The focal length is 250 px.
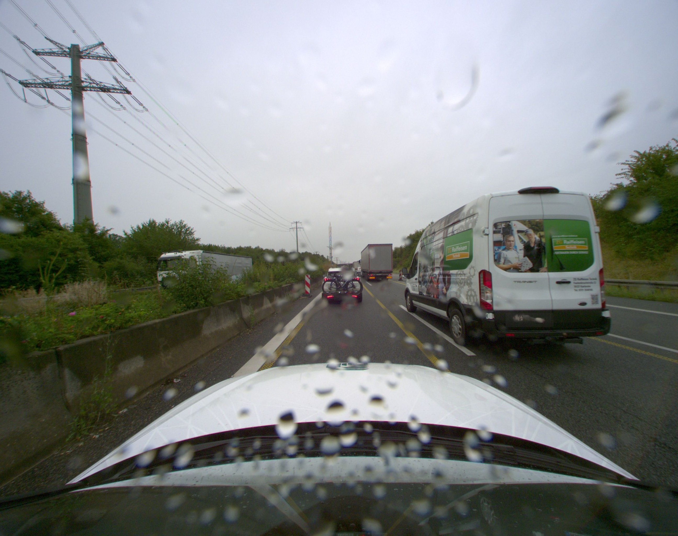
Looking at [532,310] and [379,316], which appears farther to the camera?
[379,316]

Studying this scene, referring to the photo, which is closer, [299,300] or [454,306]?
[454,306]

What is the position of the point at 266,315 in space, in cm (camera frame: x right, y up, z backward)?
(-239, -149, -784)

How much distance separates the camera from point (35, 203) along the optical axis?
26.4 m

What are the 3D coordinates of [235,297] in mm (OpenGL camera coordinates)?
(-2684, -747, -6277)

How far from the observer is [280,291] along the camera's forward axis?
401 inches

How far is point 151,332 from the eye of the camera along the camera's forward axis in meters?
3.49

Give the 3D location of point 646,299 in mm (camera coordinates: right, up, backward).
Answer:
(12509, -1348, -10485)

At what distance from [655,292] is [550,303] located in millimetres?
13053

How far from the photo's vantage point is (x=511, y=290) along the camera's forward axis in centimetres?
376

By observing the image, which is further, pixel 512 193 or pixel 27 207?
pixel 27 207

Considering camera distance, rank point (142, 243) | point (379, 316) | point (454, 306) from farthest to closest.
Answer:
point (142, 243)
point (379, 316)
point (454, 306)

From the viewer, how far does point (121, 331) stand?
3.09m

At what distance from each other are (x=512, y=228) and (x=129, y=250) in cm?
4602

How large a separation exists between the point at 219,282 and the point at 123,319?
7.77 feet

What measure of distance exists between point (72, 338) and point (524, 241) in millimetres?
5762

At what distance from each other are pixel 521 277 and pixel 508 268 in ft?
0.69

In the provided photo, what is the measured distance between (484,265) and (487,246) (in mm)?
304

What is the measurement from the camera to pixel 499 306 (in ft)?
12.5

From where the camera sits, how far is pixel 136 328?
10.7 ft

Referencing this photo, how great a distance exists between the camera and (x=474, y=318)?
4339 millimetres

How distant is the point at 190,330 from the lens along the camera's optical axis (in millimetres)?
4316

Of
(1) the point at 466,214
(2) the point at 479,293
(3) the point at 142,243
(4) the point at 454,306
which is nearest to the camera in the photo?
(2) the point at 479,293
